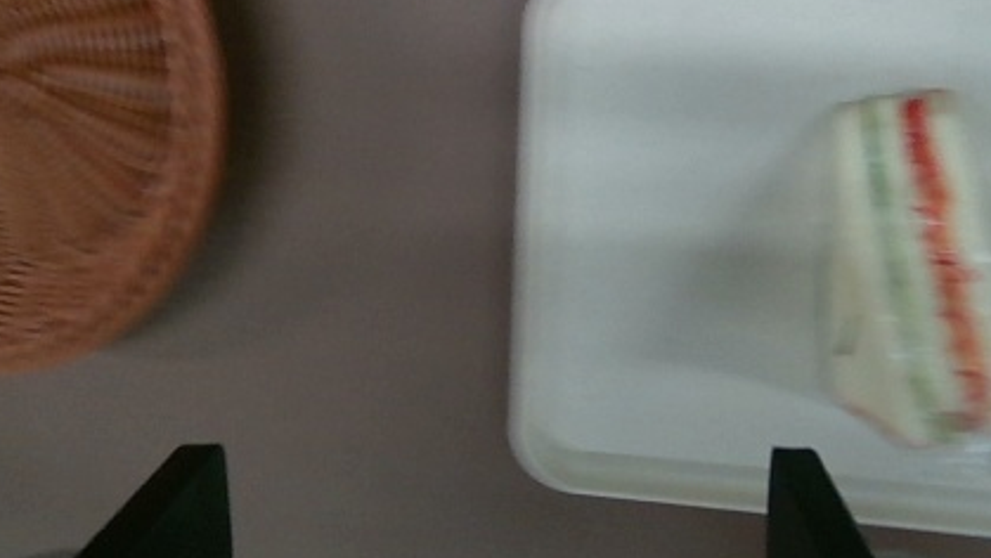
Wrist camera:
The TCP must translate sideways to align with the basket @ <17, 98>, by two hundred fifty-two millimetres to the left.
The depth of the basket @ <17, 98> is four hundred thirty-six millimetres.
In image space, the end effector points at the basket @ <17, 98> after moving up.
